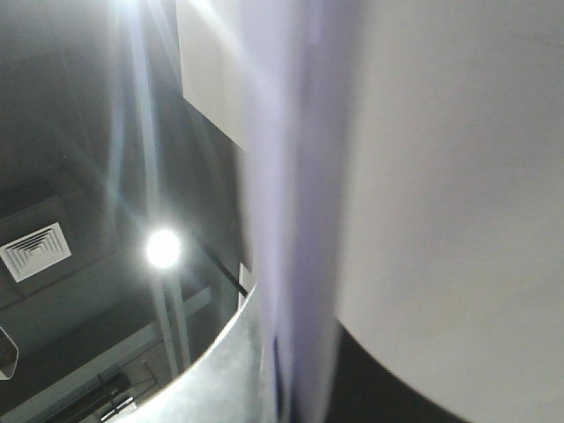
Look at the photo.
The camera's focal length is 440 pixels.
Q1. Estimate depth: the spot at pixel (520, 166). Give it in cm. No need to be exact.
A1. Around 34 cm

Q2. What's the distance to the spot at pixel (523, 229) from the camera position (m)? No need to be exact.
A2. Around 0.36 m

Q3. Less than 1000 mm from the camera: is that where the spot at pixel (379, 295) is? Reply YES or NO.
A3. YES

